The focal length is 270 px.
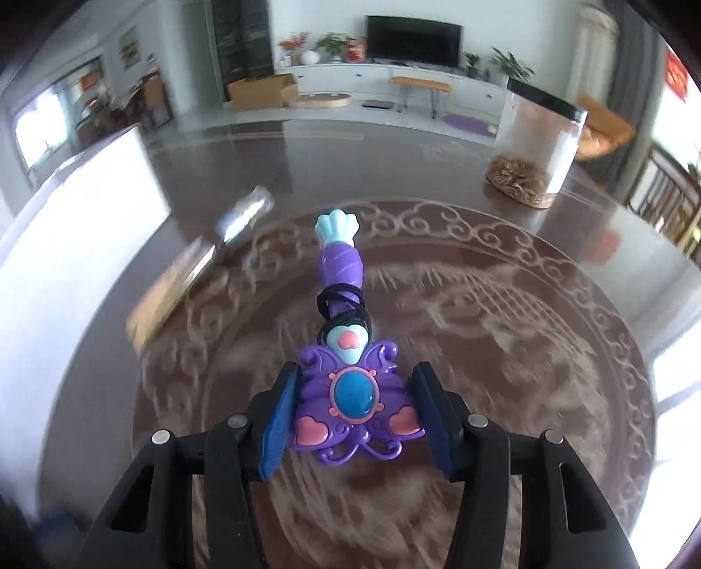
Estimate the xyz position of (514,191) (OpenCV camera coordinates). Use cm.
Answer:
(15.8, -10.8, 21.6)

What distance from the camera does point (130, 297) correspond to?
15.8 centimetres

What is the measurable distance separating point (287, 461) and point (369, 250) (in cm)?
13.5

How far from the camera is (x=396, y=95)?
196.1 centimetres

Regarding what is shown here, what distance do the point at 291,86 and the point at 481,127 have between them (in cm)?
185.0

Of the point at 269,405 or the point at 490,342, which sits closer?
the point at 269,405

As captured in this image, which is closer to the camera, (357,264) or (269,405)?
(269,405)

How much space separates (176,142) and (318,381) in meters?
0.56

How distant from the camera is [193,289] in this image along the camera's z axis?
160 millimetres

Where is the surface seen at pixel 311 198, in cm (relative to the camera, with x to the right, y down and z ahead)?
(-3.6, -8.5, 21.3)

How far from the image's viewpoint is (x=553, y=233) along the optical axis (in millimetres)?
195

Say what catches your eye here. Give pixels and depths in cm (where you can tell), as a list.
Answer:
- dark round table (547,394): 11.6 cm
- black lid (546,100)
- purple toy wand (350,394): 9.6 cm

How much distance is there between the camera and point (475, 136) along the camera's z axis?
1.65 meters

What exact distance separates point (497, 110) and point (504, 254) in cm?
255.3

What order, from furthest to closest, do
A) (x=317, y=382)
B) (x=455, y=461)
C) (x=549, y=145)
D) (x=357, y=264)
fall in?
1. (x=549, y=145)
2. (x=357, y=264)
3. (x=317, y=382)
4. (x=455, y=461)

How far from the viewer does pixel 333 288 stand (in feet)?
0.40

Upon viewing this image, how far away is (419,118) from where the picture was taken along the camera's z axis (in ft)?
6.00

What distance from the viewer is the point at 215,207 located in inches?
8.48
